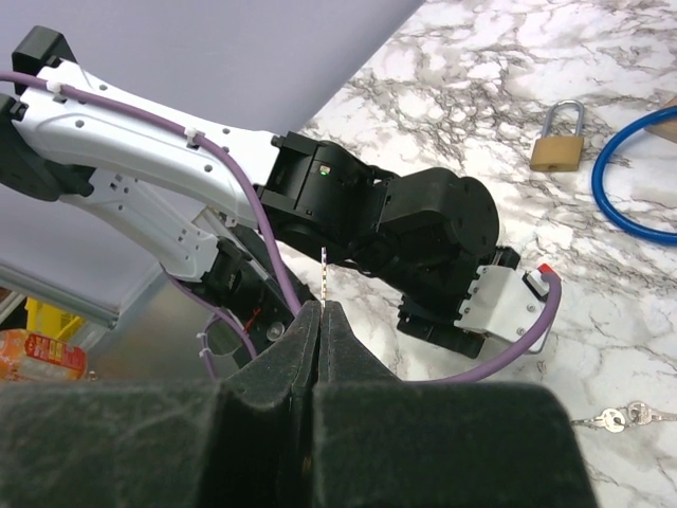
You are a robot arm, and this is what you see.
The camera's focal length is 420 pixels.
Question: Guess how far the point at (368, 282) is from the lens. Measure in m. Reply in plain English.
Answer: The camera is separated from the point at (368, 282) by 0.58 m.

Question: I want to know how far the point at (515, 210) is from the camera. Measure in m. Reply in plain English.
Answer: The z-distance from the camera to the point at (515, 210) is 0.53 m.

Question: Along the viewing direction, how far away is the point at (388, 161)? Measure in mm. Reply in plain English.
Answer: Relative to the camera, the point at (388, 161) sits at a depth of 680 mm.

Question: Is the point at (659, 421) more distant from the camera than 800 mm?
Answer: no

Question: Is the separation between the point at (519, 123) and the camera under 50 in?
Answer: yes

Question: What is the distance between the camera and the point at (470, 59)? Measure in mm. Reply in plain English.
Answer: Measured from the camera, the point at (470, 59) is 704 mm away.

